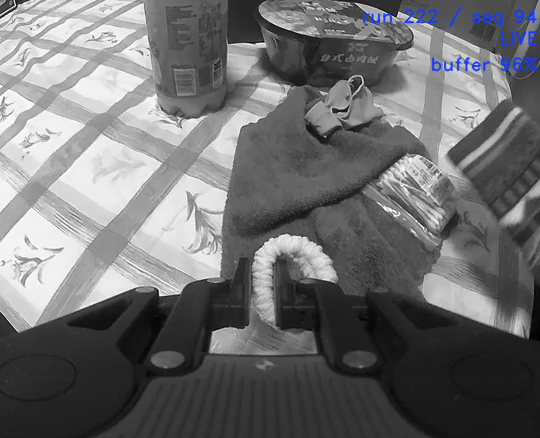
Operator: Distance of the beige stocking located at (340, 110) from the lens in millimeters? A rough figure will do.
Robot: I'd estimate 333 mm.
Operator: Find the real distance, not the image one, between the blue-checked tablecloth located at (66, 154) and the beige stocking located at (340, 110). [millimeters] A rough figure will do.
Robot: I'd say 298 mm.
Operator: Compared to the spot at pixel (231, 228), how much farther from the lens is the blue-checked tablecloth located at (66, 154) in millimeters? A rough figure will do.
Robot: It's 40 mm farther away.
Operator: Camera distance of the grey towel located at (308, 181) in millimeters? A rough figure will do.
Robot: Around 296 mm.
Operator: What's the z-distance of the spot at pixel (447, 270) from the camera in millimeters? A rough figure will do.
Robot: 262 mm.
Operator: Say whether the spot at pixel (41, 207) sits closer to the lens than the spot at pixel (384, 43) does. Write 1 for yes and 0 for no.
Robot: 1
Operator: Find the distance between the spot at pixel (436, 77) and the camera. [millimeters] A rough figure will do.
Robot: Somewhere near 446 mm.
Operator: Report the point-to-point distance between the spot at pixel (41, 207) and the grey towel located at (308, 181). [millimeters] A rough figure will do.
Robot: The distance is about 256 mm.
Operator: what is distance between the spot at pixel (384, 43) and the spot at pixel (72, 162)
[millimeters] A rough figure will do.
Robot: Best guess: 374 mm.
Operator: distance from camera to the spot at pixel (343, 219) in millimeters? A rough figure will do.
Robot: 269 mm from the camera.
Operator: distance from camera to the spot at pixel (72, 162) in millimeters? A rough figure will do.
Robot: I'd estimate 288 mm.
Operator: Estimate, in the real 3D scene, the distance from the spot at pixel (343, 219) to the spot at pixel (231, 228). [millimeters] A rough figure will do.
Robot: About 92 mm.
